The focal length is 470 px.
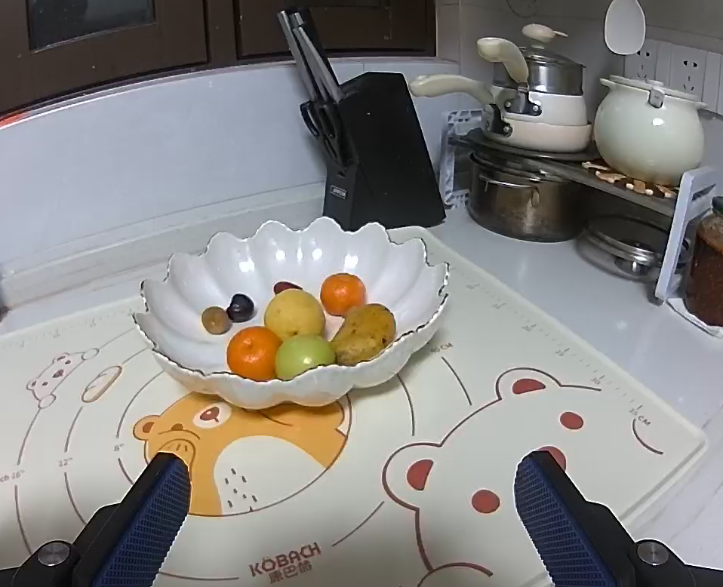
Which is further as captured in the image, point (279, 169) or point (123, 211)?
point (279, 169)

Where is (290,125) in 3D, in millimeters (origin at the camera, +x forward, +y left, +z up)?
(646, 102, 247)

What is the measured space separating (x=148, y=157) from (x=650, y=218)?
73.7 centimetres

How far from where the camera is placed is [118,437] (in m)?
0.331

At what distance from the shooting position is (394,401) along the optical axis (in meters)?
0.371

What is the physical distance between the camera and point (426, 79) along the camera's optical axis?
0.528m

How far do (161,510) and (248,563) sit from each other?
19.1cm

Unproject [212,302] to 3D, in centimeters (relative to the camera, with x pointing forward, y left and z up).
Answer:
(47.8, 15.8, -0.8)

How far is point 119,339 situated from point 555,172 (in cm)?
56.7

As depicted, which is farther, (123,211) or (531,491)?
(123,211)

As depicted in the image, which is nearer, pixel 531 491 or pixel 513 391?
pixel 531 491

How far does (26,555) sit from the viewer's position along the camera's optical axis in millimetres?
222

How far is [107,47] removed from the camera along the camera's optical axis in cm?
52.0

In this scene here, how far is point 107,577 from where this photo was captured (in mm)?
63

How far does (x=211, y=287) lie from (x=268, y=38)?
41.1 centimetres

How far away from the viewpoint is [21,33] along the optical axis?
0.442m

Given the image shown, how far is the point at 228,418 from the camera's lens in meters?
0.354
